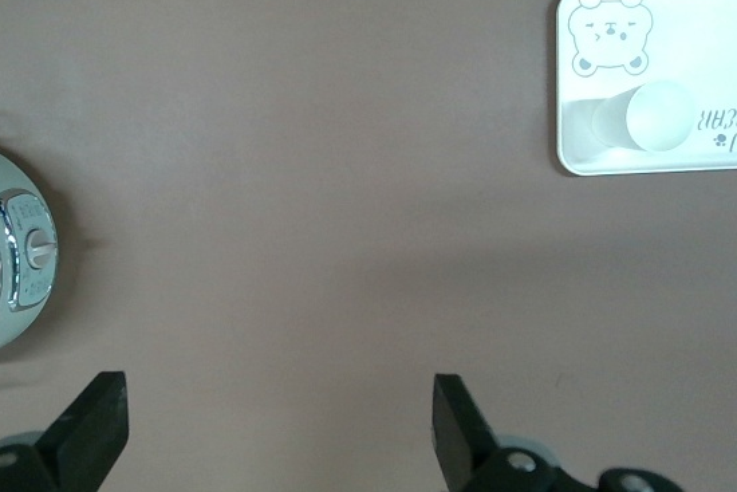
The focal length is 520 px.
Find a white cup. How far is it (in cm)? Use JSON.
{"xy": [649, 118], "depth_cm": 52.8}
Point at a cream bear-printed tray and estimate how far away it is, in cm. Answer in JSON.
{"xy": [646, 59], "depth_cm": 61.4}
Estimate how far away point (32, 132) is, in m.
0.595
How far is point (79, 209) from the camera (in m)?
0.605
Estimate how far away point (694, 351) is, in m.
0.650
